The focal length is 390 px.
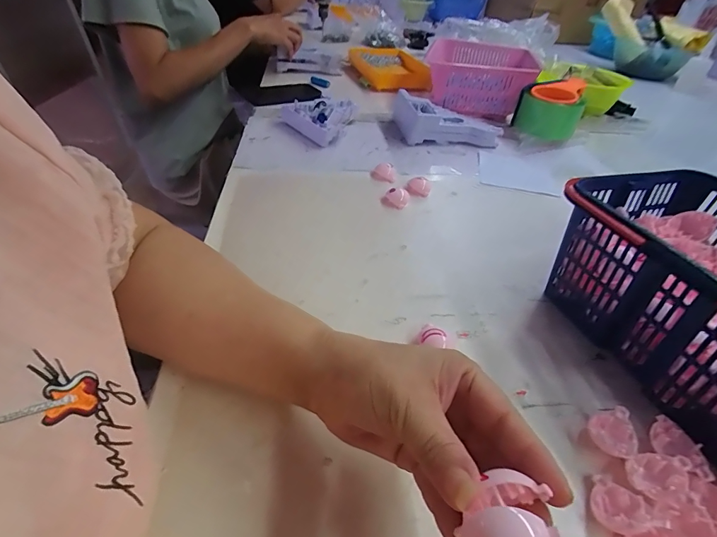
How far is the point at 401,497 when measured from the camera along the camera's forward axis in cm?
23.3

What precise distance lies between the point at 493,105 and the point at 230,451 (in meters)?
0.800

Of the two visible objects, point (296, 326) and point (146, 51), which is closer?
point (296, 326)

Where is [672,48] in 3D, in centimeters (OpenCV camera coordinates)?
(86.8, -61.0, 109.0)

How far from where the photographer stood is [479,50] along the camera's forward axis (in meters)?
0.967

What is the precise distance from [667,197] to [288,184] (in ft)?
1.366

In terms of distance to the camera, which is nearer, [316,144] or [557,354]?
[557,354]

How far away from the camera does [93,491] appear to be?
0.182 meters

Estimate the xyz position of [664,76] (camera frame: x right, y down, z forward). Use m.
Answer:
(0.922, -0.579, 1.188)

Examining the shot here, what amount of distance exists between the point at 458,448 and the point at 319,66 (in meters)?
1.016

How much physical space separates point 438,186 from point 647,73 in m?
1.094

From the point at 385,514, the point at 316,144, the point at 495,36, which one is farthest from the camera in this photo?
the point at 495,36

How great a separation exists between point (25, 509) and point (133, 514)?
1.68 inches

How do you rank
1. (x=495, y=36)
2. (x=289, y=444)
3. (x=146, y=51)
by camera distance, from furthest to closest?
(x=495, y=36) > (x=146, y=51) > (x=289, y=444)

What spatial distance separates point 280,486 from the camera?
233mm

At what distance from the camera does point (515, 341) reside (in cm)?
33.9

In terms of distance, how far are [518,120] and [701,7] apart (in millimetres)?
1266

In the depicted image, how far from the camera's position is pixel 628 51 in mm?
1366

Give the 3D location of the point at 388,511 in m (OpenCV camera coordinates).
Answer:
(0.017, 0.140, 0.228)

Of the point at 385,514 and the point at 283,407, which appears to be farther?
the point at 283,407

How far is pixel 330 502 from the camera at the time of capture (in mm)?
229

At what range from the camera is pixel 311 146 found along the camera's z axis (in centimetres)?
63.3

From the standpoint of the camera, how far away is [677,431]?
267mm
